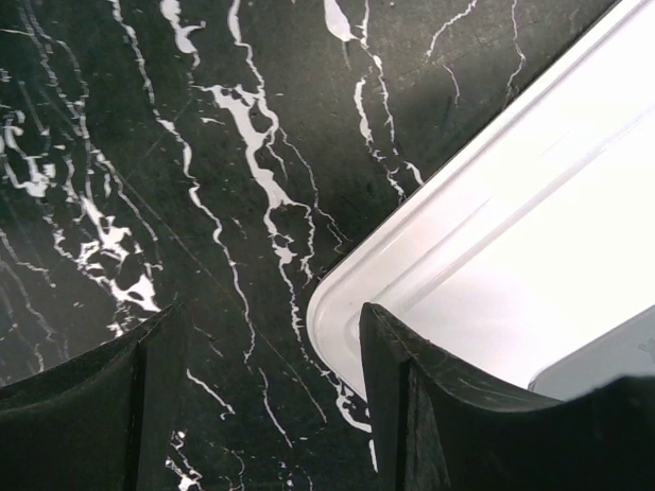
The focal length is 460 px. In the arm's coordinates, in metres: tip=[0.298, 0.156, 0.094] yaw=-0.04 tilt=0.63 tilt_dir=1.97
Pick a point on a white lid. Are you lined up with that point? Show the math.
White lid: pixel (535, 244)
Going straight down, the gripper lands at: (326, 246)
Error right in the image ≈ 0.088 m
Error up in the image ≈ 0.014 m
Image right, in the arm's axes = (cos(yaw), sin(yaw)) = (cos(-0.04), sin(-0.04)) = (0.999, -0.040)
Image up, in the arm's axes = (-sin(yaw), cos(yaw)) = (0.040, 0.999)
Move = error right × image right + error up × image up = 0.088 × (0.999, -0.040) + 0.014 × (0.040, 0.999) = (0.088, 0.010) m
Target = tip + move = (0.298, 0.156) + (0.088, 0.010) = (0.386, 0.166) m
Length of the move = √(0.088² + 0.010²) = 0.089 m
Lined up (within 0.02 m)? 0.089 ≥ 0.02, so no
